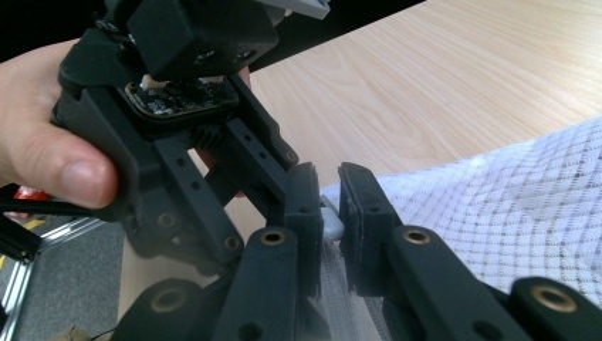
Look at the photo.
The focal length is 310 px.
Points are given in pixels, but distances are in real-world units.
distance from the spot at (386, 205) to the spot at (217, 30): 8 cm.
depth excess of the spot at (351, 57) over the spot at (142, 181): 25 cm.
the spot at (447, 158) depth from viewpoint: 23 cm.
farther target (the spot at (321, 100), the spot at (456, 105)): The spot at (321, 100).
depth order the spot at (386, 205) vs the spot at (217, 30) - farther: The spot at (217, 30).
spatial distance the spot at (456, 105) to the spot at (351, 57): 14 cm.
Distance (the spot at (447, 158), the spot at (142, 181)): 21 cm.
